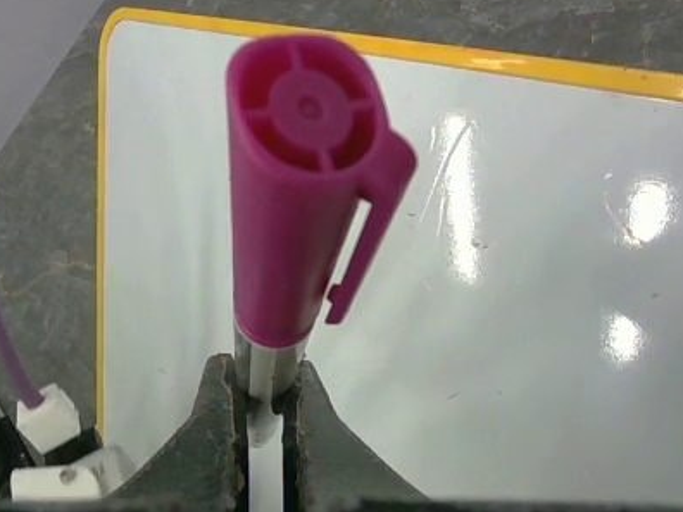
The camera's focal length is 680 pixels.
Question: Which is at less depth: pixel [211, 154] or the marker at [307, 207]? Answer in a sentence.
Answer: Out of pixel [211, 154] and the marker at [307, 207], closest to the camera is the marker at [307, 207].

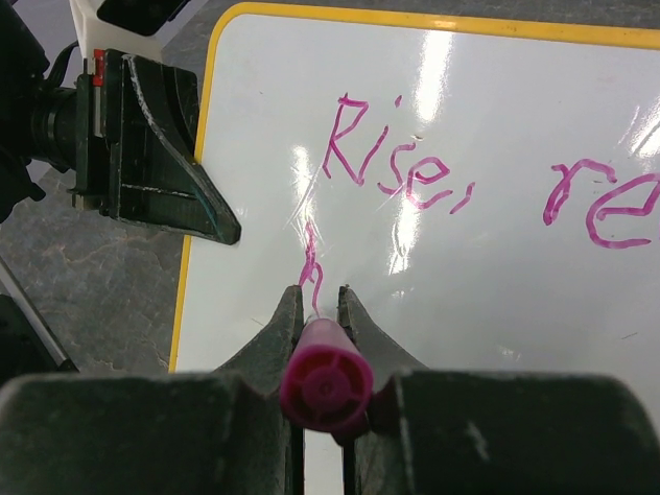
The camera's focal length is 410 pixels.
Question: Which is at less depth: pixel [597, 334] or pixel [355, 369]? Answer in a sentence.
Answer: Out of pixel [597, 334] and pixel [355, 369], closest to the camera is pixel [355, 369].

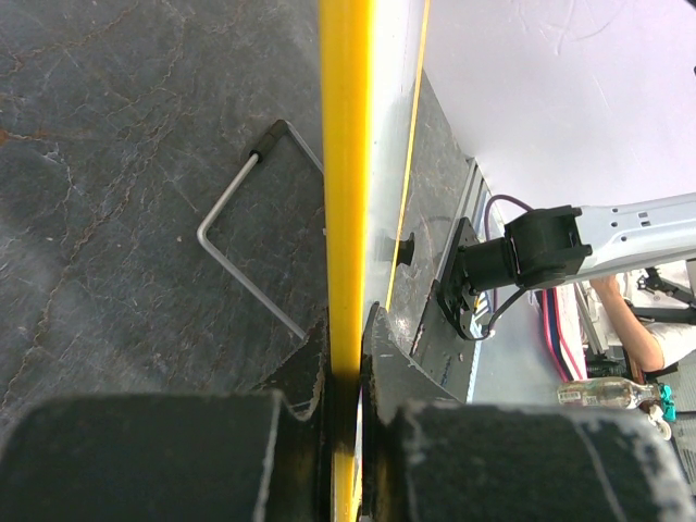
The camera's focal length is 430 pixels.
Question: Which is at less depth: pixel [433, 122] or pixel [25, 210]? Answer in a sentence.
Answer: Out of pixel [433, 122] and pixel [25, 210], closest to the camera is pixel [25, 210].

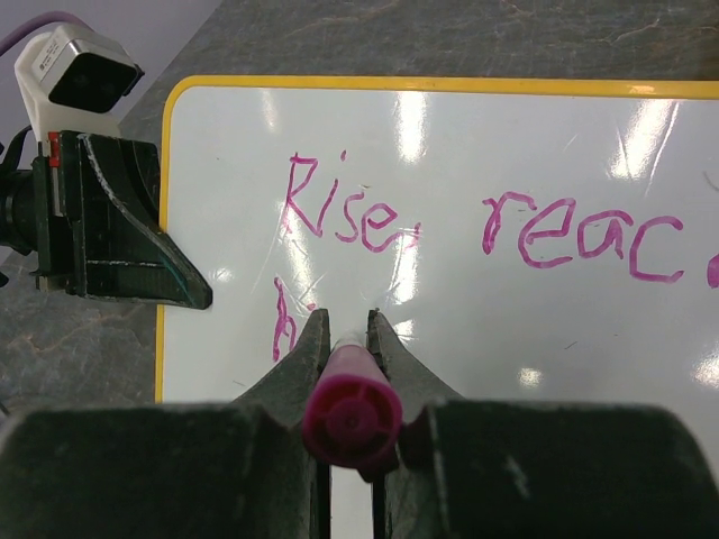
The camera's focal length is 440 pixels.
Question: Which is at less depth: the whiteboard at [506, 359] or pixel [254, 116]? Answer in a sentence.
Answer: Out of the whiteboard at [506, 359] and pixel [254, 116], closest to the camera is the whiteboard at [506, 359].

